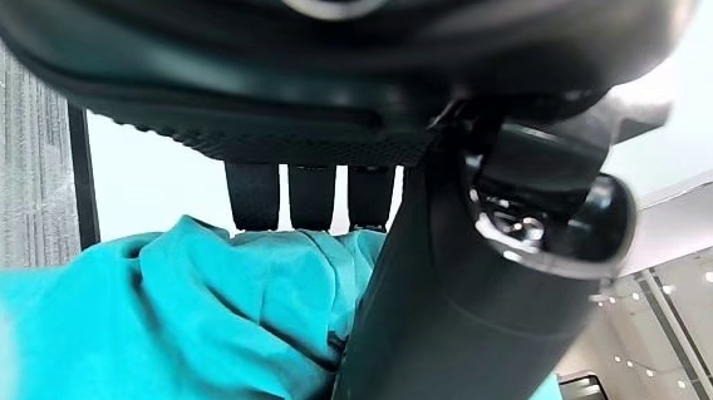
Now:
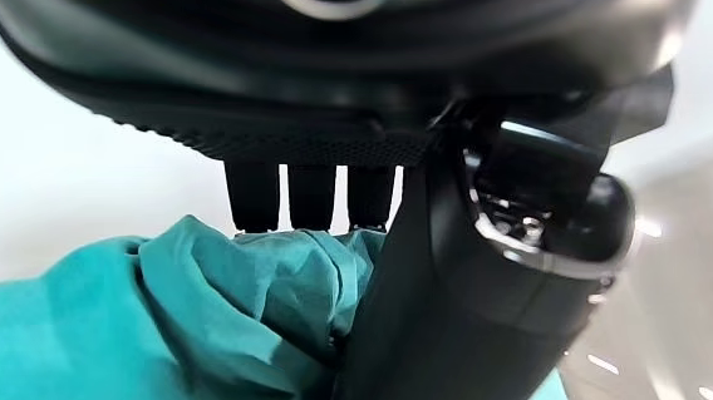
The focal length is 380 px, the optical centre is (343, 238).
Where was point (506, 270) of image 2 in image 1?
on the gripper
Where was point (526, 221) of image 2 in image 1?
on the gripper
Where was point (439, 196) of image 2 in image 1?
on the gripper
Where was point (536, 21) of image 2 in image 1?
on the gripper
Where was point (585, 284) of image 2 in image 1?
on the gripper
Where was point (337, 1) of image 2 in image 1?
on the gripper
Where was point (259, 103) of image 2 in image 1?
on the gripper
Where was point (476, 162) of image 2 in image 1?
on the gripper
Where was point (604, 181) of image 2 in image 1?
on the gripper
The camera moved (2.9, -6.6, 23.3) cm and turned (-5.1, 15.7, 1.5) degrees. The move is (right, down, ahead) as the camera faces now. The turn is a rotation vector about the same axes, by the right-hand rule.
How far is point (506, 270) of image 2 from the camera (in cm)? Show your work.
Match in image 1: it moves with the camera, so can't triangulate
Depth by eye ≈ 6.0 cm
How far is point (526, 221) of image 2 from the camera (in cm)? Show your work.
Match in image 1: it moves with the camera, so can't triangulate
Depth by eye ≈ 6.5 cm
